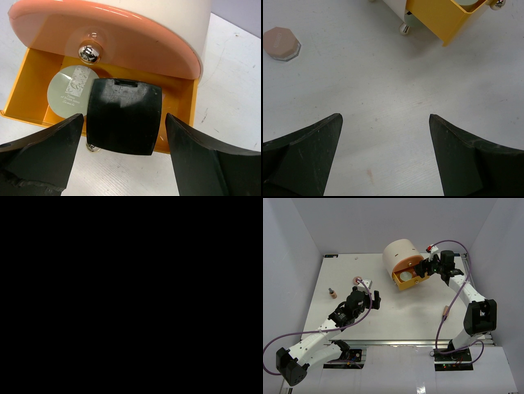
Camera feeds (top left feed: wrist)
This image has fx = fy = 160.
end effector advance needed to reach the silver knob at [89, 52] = 4.6 centimetres.
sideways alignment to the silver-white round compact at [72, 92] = 7.1 centimetres to the left.
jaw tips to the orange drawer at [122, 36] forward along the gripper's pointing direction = 4.1 centimetres.
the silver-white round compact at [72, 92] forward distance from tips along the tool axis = 6.0 centimetres.
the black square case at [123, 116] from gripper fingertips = 1.0 centimetres.
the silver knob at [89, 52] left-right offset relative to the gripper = 3.2 centimetres to the left.
